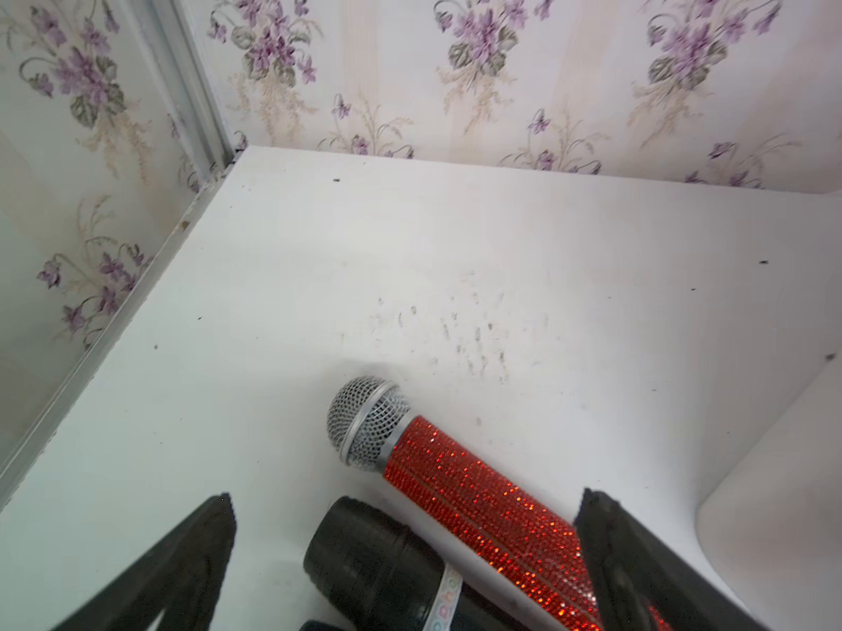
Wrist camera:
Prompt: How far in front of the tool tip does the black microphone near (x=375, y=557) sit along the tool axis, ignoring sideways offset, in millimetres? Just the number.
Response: 34

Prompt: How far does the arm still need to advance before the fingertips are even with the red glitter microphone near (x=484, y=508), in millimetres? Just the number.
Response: 54

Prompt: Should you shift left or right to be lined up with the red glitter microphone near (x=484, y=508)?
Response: right

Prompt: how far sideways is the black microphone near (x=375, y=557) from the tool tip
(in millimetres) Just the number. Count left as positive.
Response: 16

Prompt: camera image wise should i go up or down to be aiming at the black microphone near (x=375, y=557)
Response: down

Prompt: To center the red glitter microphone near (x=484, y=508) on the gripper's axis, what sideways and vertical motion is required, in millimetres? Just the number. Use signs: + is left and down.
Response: (-37, 74)

